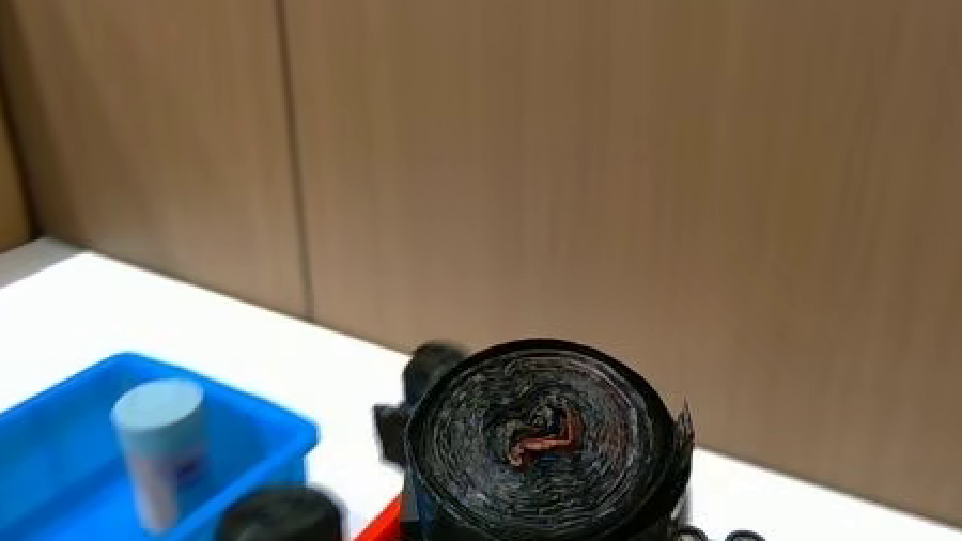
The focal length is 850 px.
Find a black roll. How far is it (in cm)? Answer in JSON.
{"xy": [550, 456], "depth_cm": 12.6}
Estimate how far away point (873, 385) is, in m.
0.511
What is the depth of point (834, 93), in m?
0.464
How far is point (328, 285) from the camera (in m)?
0.720
